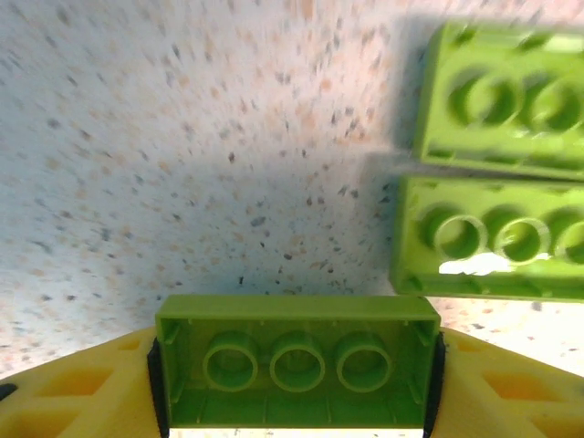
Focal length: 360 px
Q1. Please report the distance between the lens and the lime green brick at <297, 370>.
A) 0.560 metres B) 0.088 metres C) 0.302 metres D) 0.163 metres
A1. B

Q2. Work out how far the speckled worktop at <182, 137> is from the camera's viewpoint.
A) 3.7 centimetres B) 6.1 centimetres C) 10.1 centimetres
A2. C

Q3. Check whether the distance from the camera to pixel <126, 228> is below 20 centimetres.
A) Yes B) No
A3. A

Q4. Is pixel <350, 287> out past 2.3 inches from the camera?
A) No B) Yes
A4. B

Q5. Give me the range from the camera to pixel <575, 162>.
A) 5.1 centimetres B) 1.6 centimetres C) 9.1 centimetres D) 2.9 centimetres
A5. C

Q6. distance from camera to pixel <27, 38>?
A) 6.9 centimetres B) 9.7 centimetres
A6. B

